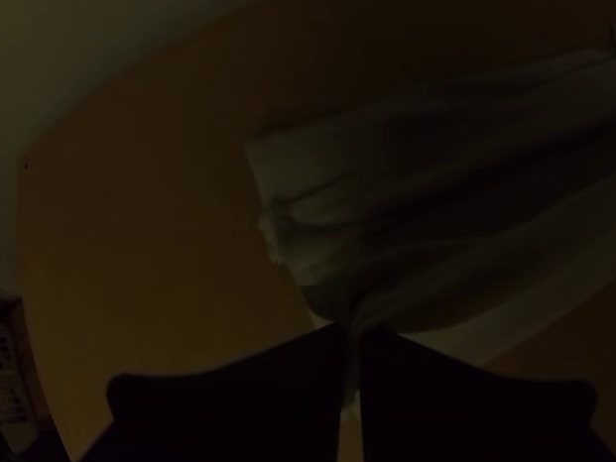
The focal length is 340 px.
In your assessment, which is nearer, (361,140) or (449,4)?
(361,140)

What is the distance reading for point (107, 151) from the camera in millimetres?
291

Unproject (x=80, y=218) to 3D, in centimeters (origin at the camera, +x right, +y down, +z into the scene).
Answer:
(-22.0, -1.3, 27.7)

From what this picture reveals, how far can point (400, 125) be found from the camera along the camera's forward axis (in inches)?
8.41

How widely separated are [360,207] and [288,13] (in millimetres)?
240

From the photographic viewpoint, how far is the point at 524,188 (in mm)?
190

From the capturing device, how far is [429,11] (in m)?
0.28

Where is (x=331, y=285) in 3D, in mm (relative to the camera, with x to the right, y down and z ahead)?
(13, 31, 195)

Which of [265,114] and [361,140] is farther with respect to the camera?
[265,114]

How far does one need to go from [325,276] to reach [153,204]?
161mm

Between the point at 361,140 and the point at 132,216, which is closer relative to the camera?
the point at 361,140

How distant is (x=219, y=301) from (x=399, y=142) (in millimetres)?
162

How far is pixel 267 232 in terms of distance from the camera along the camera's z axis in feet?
0.76

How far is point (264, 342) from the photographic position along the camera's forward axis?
220 mm

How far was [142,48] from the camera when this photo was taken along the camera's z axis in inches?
12.57

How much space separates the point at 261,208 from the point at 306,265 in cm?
5.7

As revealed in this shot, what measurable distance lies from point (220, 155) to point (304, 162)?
0.08 m

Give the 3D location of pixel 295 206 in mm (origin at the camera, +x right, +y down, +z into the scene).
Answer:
(-8, -15, 213)

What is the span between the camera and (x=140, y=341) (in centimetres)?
23.5

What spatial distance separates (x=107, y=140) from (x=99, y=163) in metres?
0.03

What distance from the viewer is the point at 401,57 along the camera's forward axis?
26.5cm
